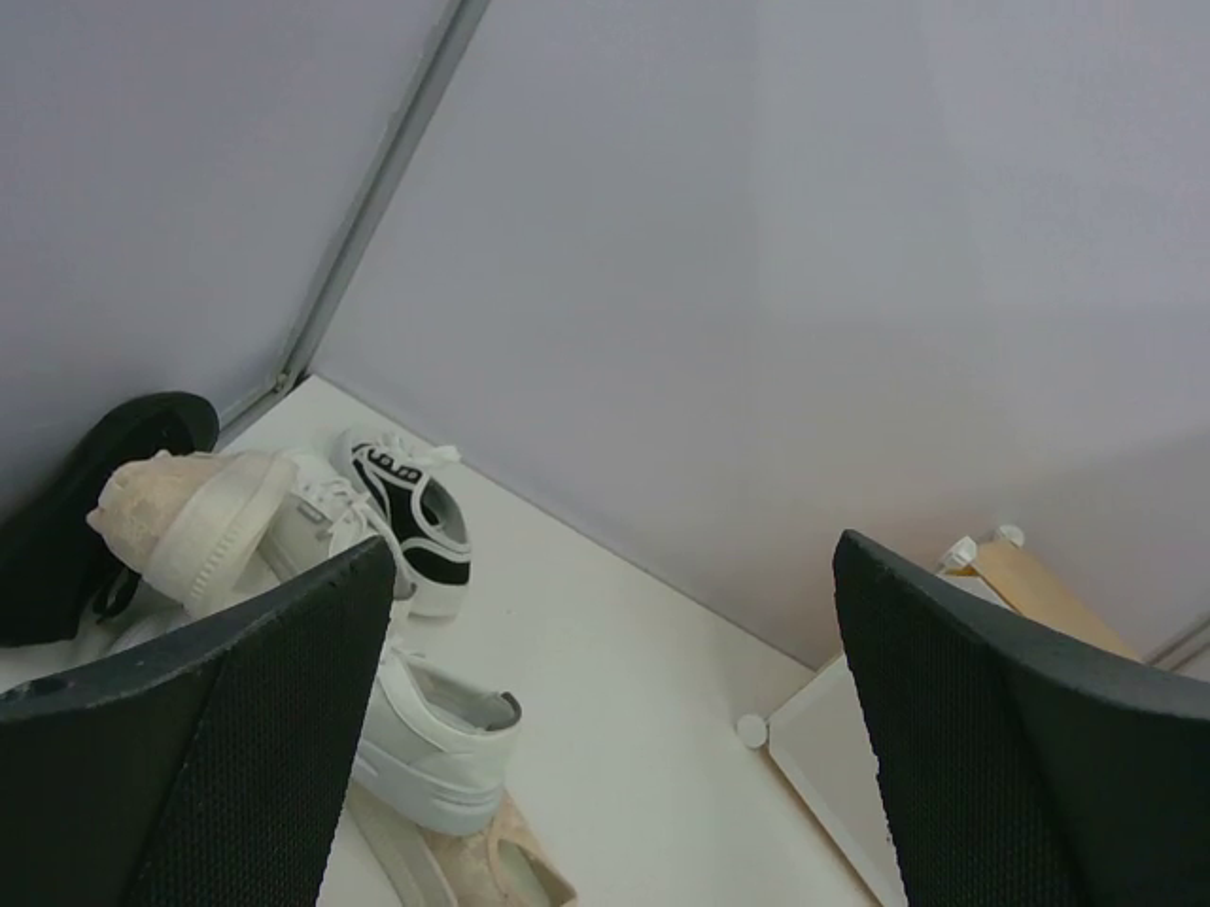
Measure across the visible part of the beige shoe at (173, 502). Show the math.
Real span ≈ 8.8 cm
Edges: (117, 471), (254, 546)
Apparent span = sqrt((254 - 117)^2 + (546 - 471)^2) = 156 px
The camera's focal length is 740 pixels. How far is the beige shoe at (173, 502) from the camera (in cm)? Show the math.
Depth = focal length * real span / apparent span = 740 * 8.8 / 156 = 41.7 cm
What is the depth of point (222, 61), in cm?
43.2
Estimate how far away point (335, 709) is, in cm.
11.7
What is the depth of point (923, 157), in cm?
77.8
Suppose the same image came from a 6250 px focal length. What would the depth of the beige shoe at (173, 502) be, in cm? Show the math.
Depth = focal length * real span / apparent span = 6250 * 8.8 / 156 = 352.6 cm
